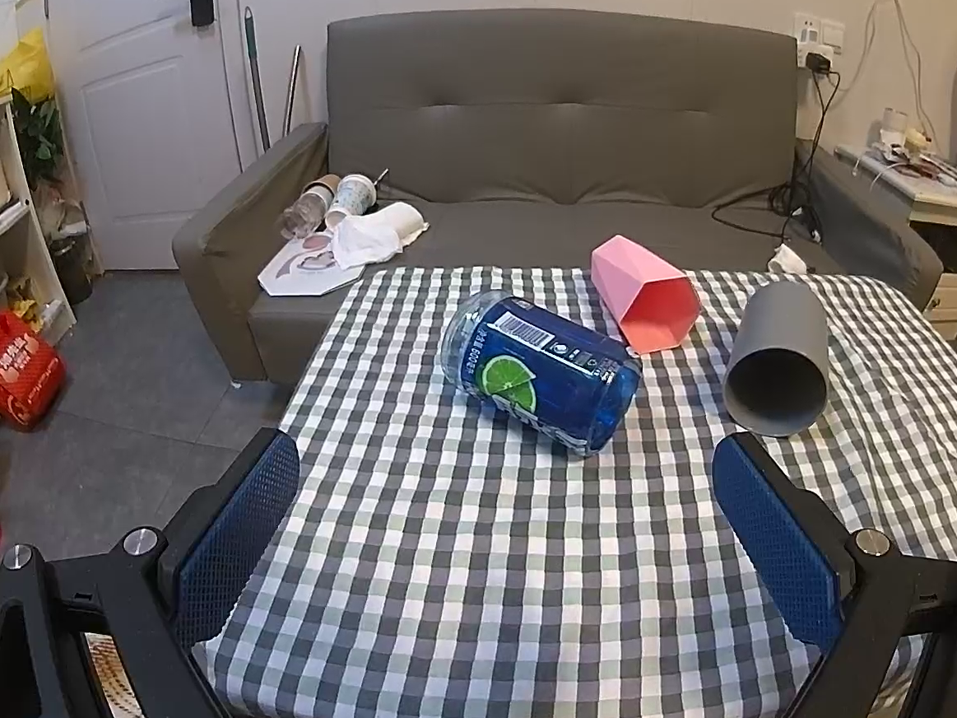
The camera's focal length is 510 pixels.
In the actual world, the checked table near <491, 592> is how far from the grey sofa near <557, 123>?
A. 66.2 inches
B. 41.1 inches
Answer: B.
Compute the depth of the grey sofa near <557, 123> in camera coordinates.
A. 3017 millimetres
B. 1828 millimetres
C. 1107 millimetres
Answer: C.
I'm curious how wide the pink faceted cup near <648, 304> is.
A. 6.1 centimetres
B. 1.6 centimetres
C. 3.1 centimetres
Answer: A.
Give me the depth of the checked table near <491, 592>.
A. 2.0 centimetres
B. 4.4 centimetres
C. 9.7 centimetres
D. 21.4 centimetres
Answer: D.
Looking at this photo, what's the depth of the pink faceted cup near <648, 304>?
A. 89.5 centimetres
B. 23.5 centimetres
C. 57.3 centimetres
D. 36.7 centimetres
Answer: D.
